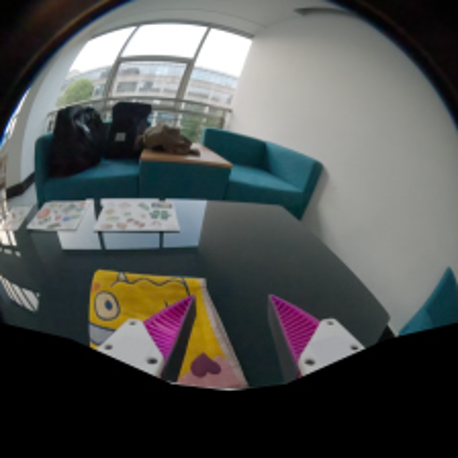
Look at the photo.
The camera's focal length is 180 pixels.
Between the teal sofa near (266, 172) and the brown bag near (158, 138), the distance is 0.968m.
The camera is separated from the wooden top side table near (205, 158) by 0.884m.
